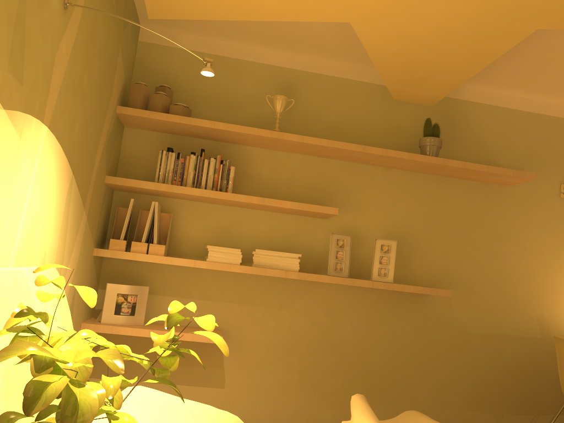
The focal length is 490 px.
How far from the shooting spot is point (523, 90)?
3.39 meters

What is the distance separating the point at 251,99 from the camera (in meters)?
3.17

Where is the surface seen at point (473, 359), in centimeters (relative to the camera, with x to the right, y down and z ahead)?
(127, 99, 324)

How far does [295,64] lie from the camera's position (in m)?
3.24

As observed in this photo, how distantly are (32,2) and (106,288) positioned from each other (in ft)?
5.42

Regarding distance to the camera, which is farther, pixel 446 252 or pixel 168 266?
pixel 446 252

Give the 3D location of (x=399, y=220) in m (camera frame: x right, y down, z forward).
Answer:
(0.78, 0.06, 3.25)

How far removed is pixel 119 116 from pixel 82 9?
0.97m

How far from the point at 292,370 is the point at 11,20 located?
243cm

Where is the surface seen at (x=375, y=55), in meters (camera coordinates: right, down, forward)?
(0.49, -0.82, 2.59)

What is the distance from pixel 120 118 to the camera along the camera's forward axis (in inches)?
112

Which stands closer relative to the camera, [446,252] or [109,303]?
[109,303]

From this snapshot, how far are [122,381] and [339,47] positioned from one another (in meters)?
2.68

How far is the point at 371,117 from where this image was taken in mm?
3293

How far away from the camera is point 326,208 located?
2867mm

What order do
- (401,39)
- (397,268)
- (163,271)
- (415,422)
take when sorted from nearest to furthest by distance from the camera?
(415,422) < (401,39) < (163,271) < (397,268)

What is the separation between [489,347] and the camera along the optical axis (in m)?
3.27

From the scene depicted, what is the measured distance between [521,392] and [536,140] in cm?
175

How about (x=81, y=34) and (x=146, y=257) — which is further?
(x=146, y=257)

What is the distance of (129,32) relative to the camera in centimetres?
280

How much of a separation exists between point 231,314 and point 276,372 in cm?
45

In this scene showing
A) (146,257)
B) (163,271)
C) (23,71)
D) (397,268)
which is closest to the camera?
(23,71)

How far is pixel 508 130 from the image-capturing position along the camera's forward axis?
3.45 metres
